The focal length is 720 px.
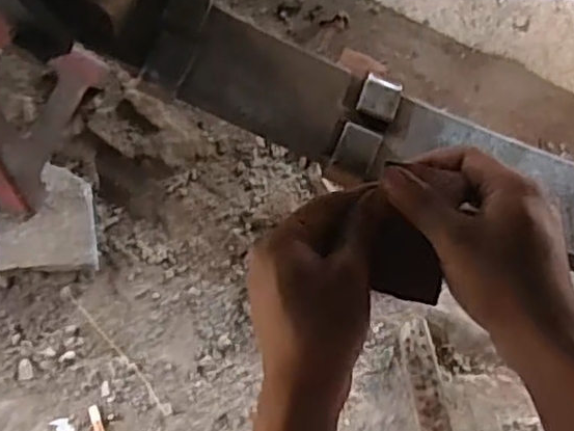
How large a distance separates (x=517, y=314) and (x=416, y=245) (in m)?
0.078

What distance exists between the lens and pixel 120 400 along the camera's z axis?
70.7cm

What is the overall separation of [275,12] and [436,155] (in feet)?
1.351

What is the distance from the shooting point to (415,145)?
47.7 cm

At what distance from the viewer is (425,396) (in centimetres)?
65.5

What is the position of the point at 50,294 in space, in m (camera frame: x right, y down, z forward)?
(-0.242, 0.081, 0.740)

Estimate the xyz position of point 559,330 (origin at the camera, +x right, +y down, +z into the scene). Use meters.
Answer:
(0.137, 0.058, 0.357)

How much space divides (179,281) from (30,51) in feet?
1.184

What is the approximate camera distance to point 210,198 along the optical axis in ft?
2.383

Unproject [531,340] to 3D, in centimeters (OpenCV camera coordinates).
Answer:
(12.5, 6.3, 36.2)

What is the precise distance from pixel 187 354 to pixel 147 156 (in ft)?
0.674

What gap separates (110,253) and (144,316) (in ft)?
0.244

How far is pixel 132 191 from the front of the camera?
74.6 centimetres

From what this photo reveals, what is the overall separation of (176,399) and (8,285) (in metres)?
0.211

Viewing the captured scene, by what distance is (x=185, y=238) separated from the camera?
2.380 feet

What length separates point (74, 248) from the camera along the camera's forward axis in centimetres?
72.0

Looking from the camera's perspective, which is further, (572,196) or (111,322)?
(111,322)

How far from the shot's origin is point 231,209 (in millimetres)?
724

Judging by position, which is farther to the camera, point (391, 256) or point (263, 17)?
point (263, 17)

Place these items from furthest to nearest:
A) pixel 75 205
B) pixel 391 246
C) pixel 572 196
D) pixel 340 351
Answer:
pixel 75 205, pixel 572 196, pixel 391 246, pixel 340 351

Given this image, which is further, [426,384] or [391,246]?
[426,384]

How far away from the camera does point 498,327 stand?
1.232ft

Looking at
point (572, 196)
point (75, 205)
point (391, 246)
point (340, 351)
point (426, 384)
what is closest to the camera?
point (340, 351)
